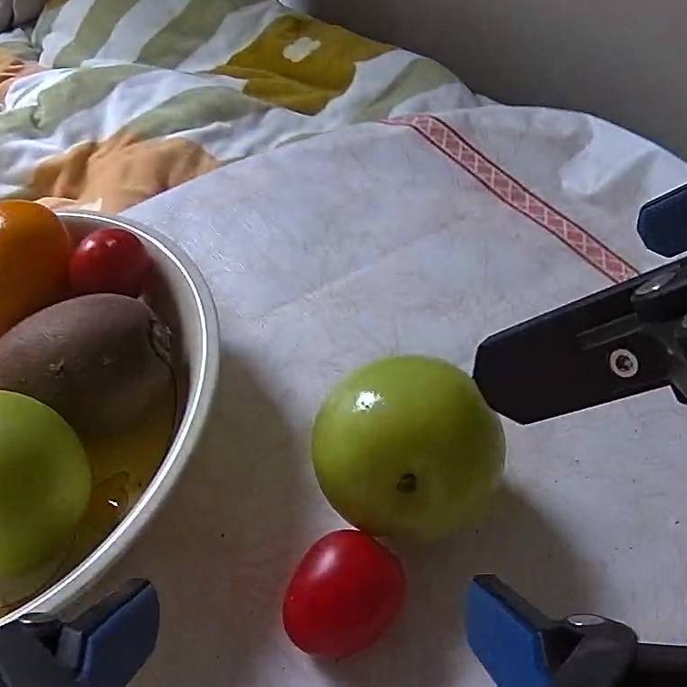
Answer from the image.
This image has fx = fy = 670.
Query: Is the small red fruit at (346, 586)'s width under 1 centimeter?
Result: nope
Query: What's the range from the camera to the small red fruit at (346, 586) (centimetres)?
Result: Somewhere near 17.1 centimeters.
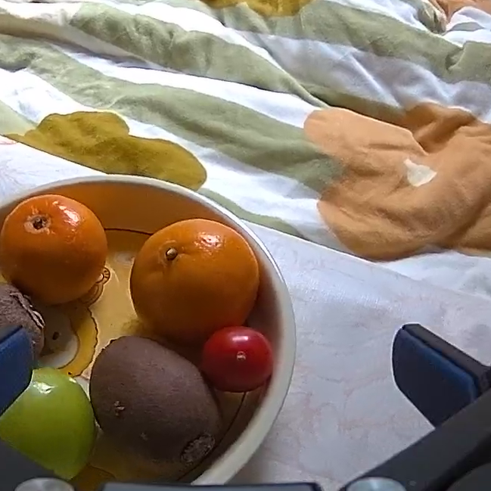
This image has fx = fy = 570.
Query: Is the red tomato at (235, 360)'s width under 1 centimeter?
Result: nope
Query: What's the range from the camera to the red tomato at (235, 360) (centimetres)?
Result: Somewhere near 23.0 centimeters.
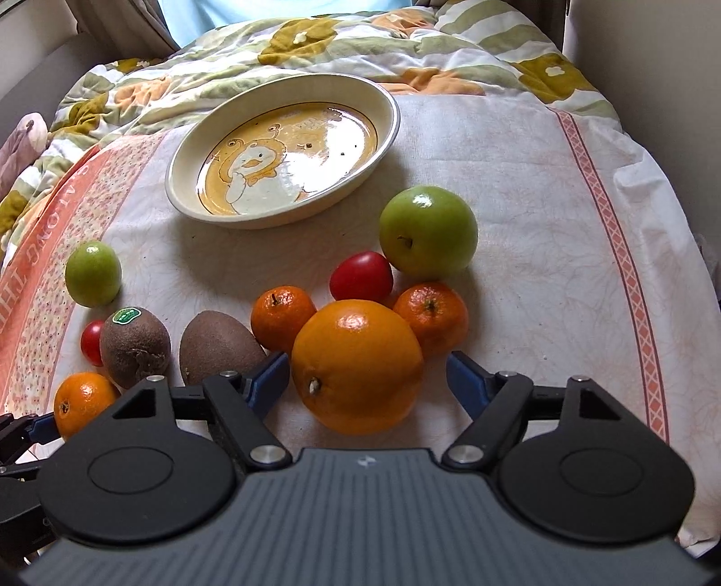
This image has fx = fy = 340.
Query: Is the green apple at (429, 228)'s width under 8 centimeters?
Result: yep
Query: What's the range from the camera to the green apple at (429, 228) (centimetres)?
Result: Somewhere near 16.5 centimeters.
